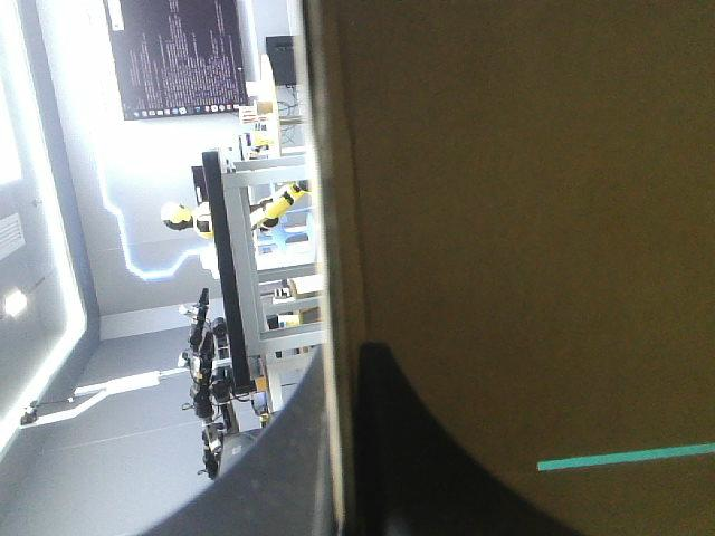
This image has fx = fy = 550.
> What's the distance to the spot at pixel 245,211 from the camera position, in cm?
201.7 cm.
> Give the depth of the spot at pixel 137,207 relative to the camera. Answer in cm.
Depth: 490.1 cm.
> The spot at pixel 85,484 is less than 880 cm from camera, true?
Yes.
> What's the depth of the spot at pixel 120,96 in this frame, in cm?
461.2 cm.
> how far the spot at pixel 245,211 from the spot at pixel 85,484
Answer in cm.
They're about 263.9 cm apart.
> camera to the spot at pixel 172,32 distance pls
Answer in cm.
I'd say 454.9 cm.
